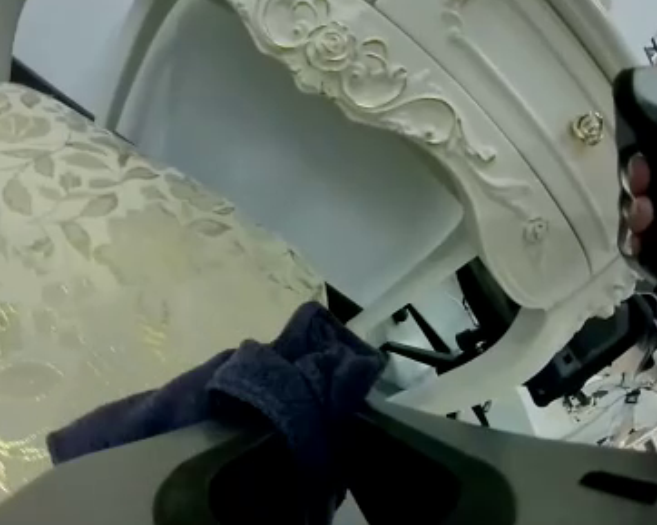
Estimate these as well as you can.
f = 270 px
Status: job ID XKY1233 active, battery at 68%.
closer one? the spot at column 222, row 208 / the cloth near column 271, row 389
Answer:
the cloth near column 271, row 389
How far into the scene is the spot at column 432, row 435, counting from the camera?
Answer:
approx. 0.065m
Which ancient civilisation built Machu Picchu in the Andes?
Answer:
Machu Picchu was built by the Inca.
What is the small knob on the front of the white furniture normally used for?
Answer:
It is normally used for pulling a drawer open.
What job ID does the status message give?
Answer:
XKY1233
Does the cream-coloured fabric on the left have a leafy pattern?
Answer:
Yes, the cream fabric is covered in a leafy pattern.
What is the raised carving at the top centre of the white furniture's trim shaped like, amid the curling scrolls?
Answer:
A rose-like flower
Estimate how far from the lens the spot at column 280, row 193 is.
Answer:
approx. 0.709m
